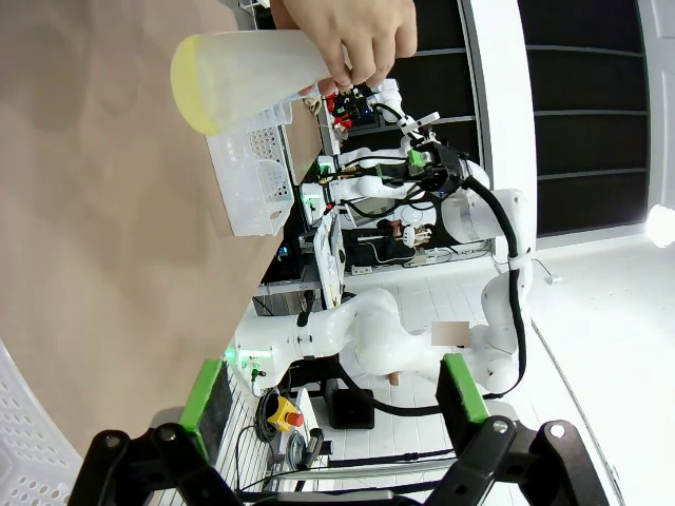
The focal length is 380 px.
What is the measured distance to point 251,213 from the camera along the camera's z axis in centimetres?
61.9

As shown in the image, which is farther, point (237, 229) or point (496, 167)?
point (496, 167)

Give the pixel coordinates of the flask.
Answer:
(245, 72)

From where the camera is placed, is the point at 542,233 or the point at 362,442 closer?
the point at 362,442

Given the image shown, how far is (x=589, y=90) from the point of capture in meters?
3.736

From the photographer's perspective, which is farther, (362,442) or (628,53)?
(628,53)

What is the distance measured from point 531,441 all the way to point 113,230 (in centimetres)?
37.2

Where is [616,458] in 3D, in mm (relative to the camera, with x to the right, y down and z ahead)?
(2034, 1429, 1949)

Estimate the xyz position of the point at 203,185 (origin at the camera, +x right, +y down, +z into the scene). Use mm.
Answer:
(-199, -114, 547)

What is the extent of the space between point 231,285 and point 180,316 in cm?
17.1

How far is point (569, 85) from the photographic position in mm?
3748

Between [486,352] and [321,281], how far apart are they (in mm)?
1346

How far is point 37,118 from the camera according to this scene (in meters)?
0.228

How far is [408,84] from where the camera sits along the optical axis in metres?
4.031

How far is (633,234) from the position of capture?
4.425m

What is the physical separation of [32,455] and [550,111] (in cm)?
507.1

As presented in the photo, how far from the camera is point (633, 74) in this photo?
3.561 metres

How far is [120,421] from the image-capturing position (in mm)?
291
